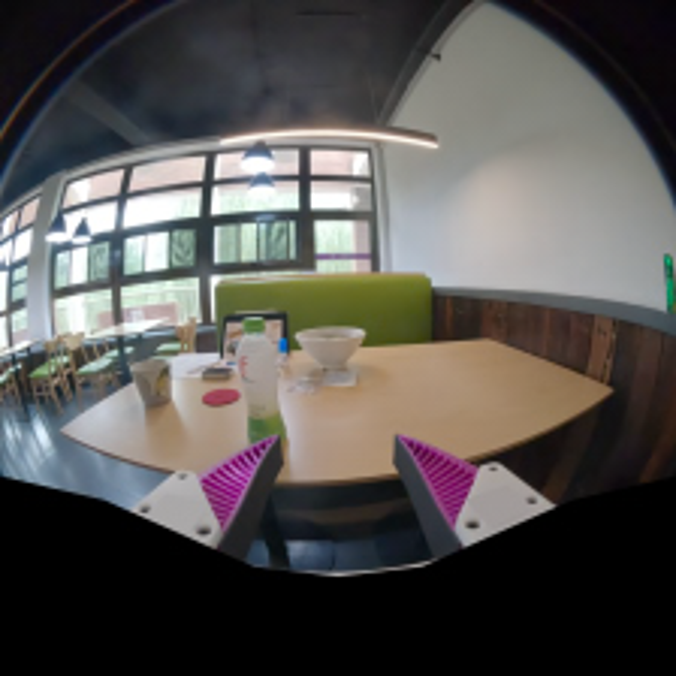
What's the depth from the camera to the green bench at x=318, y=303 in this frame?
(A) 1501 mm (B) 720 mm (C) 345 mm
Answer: A
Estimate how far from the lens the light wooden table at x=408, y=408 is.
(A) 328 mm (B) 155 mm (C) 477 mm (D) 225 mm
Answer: C
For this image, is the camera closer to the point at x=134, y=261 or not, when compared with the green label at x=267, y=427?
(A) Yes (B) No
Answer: B
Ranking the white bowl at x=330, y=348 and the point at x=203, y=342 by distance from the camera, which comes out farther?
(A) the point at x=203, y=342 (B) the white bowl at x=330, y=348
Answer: A
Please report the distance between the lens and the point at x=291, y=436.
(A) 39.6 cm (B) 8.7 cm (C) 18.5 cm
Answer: A
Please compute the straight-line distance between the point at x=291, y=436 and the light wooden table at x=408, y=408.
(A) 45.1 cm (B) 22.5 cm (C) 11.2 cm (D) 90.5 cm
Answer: B
